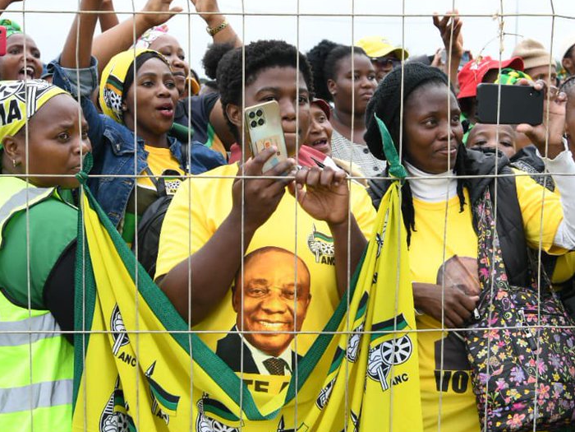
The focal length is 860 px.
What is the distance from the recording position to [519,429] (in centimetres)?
246

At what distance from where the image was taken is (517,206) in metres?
2.62

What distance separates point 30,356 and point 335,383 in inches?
32.6

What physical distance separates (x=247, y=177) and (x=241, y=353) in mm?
476

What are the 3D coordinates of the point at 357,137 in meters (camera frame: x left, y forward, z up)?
(-0.37, 4.52, 0.41)

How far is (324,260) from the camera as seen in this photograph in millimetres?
2437

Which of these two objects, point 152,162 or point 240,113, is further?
point 152,162

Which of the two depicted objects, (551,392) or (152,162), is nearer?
(551,392)

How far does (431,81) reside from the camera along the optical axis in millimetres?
2772

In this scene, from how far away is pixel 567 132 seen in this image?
3.10 metres

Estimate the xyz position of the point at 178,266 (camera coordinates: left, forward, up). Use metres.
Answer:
(0.29, 2.32, -0.14)

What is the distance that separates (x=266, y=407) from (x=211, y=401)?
0.15 m

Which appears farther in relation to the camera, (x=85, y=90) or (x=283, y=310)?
(x=85, y=90)

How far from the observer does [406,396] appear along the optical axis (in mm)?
2331

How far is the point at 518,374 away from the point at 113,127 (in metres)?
1.80

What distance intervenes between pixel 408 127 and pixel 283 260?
687 millimetres

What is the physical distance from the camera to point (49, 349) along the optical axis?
93.1 inches

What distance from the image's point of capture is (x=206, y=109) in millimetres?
4434

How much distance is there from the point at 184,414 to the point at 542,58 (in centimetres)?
355

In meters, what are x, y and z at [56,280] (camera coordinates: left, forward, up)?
(0.64, 2.36, -0.18)

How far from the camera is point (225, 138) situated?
426 centimetres
